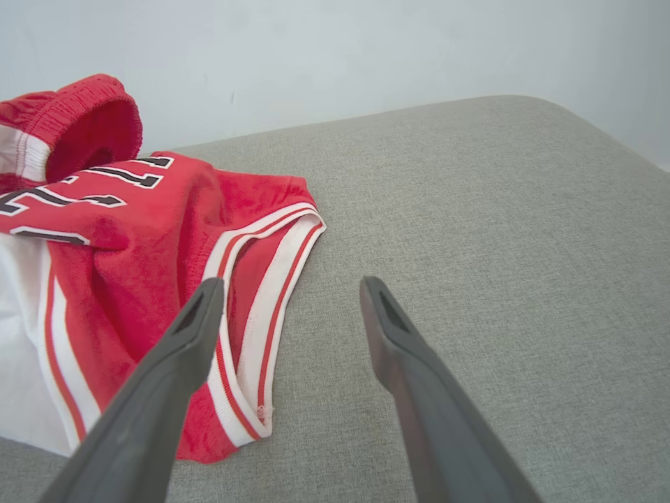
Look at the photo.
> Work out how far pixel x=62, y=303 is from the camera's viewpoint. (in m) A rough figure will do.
roughly 0.14 m
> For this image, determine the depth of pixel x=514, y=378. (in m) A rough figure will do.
roughly 0.19 m
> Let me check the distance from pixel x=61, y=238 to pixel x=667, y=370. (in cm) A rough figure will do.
roughly 32 cm
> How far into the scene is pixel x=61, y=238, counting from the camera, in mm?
roughly 142 mm
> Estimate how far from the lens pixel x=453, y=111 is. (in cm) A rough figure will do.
roughly 42 cm
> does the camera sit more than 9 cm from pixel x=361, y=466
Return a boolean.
true
